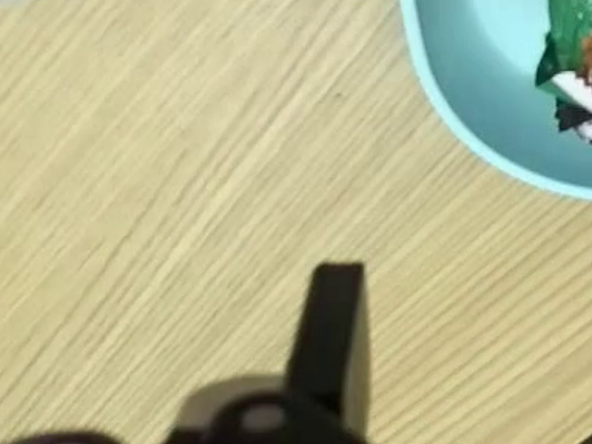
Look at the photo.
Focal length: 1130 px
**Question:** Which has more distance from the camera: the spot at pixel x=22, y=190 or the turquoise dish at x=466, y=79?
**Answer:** spot at pixel x=22, y=190

